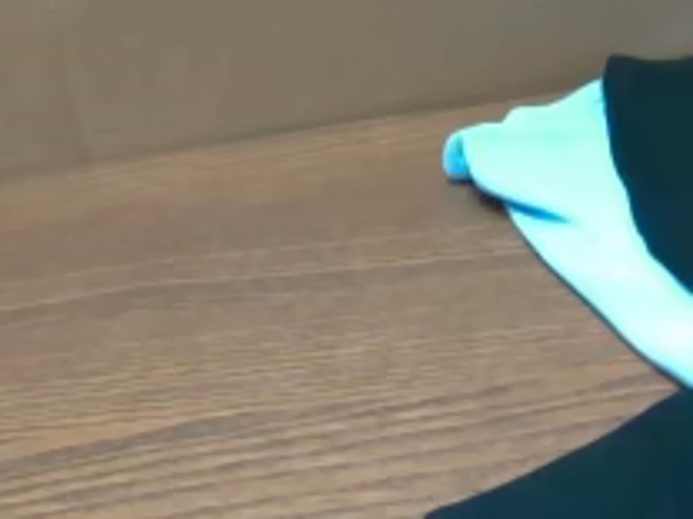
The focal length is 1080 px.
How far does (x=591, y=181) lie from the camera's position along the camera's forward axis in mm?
514

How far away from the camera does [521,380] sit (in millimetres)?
409

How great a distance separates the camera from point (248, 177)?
586mm

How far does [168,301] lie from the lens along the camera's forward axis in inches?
19.12

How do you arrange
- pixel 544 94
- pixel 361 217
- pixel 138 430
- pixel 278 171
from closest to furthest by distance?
pixel 138 430
pixel 361 217
pixel 278 171
pixel 544 94

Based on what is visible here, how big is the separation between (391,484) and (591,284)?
0.131m

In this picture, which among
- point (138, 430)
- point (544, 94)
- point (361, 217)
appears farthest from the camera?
point (544, 94)

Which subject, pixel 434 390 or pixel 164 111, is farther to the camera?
pixel 164 111

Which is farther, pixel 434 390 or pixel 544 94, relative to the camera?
pixel 544 94

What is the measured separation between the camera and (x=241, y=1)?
586mm

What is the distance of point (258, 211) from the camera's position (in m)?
0.549

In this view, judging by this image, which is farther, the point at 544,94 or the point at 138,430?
the point at 544,94

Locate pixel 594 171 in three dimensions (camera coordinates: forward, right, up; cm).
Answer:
(51.9, 11.1, 4.1)

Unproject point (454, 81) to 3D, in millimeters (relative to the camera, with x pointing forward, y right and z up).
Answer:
(627, 60, 102)

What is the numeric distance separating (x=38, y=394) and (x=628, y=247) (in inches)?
9.80

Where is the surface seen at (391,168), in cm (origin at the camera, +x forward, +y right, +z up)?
(57.1, 2.2, 4.8)

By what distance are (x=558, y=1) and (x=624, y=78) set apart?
56 millimetres

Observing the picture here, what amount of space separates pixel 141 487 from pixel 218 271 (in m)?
0.144

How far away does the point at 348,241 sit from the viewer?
0.511 m

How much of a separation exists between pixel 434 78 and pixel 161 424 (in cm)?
29.7

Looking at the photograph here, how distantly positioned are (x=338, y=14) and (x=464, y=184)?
0.416ft

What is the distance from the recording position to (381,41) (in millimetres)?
609

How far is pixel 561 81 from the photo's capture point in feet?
2.084
